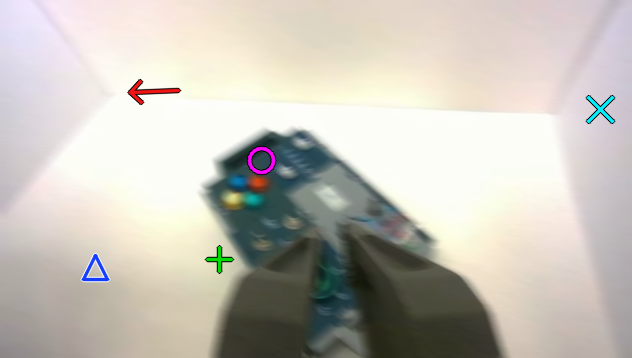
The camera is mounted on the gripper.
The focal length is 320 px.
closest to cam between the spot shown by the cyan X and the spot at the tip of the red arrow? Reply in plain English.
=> Going with the spot shown by the cyan X.
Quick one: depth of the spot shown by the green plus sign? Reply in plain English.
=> I'd estimate 53.2 cm.
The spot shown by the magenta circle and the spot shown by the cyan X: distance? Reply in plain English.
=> About 53.4 cm, straight-line.
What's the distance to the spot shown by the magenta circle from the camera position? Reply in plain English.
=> Estimated at 55.4 cm.
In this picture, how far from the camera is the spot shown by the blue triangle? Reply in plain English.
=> Its depth is about 55.5 cm.
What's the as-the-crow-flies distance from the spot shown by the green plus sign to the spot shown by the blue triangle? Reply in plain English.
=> 23.0 cm
